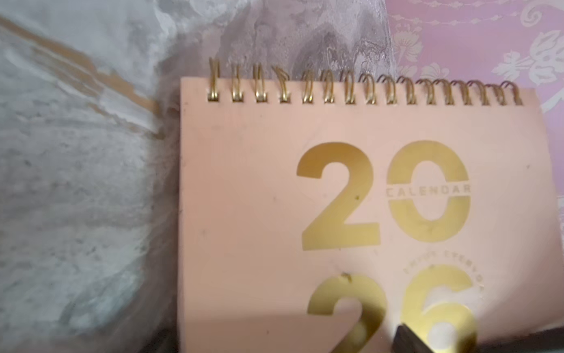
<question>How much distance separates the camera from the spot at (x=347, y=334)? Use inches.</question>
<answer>Roughly 3.7 in.</answer>
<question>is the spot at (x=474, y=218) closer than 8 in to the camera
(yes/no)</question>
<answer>yes</answer>
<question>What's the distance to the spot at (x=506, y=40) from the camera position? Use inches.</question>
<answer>Around 13.2 in.</answer>
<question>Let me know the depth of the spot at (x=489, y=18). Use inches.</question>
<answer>Roughly 13.1 in.</answer>
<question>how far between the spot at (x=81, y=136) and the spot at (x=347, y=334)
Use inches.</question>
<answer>The distance is about 4.1 in.</answer>
